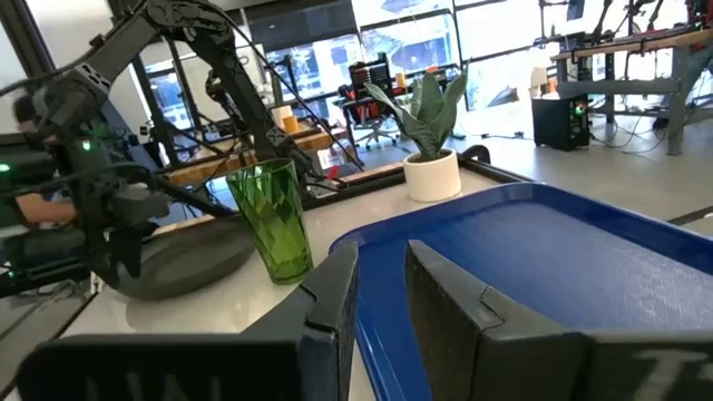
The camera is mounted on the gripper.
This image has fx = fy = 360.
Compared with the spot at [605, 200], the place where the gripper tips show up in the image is lower.
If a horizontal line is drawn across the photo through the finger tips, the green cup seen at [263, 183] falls above it.
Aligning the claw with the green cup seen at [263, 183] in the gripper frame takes 5.0 inches to the left and 3.3 inches down.
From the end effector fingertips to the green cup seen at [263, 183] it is 14.7 inches.
